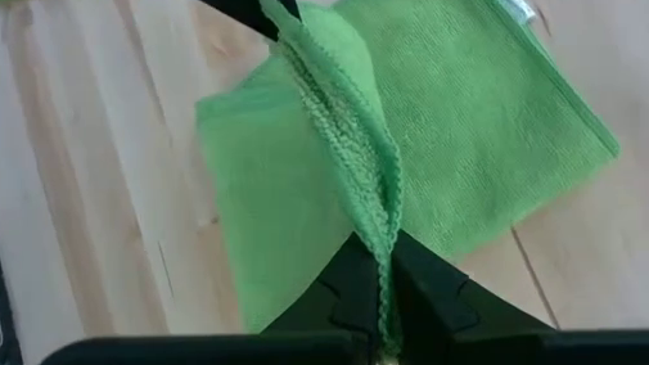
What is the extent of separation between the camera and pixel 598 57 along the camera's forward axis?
0.622 feet

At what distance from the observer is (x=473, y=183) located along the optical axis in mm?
209

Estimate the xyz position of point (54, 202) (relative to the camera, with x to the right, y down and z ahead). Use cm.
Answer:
(-20.1, 1.5, 32.3)

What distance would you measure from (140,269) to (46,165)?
11.8 centimetres

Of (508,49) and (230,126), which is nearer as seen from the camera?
(508,49)

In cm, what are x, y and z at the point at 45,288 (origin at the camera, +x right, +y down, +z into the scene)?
(-20.7, 7.9, 32.4)

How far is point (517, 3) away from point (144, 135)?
0.804 feet

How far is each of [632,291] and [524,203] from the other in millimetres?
61

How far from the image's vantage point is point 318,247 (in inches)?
9.39

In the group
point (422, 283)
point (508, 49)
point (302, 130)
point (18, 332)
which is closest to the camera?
point (422, 283)

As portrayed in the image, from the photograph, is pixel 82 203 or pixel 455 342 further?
pixel 82 203

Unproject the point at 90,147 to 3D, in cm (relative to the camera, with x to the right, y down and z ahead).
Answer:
(-16.9, -2.6, 31.1)

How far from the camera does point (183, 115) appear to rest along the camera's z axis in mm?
281

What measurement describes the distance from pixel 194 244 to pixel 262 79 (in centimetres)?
11.4

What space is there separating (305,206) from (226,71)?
10.3 cm

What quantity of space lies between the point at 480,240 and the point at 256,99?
5.93 inches

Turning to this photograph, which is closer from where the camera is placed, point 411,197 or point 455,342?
point 455,342

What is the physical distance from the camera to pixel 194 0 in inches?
11.04

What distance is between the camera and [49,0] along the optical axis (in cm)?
33.3

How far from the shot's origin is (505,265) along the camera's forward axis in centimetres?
20.4

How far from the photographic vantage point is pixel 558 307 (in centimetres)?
19.5

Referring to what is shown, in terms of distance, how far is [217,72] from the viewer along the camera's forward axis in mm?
271

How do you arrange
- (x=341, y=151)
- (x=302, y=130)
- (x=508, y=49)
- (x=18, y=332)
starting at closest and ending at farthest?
1. (x=341, y=151)
2. (x=508, y=49)
3. (x=302, y=130)
4. (x=18, y=332)
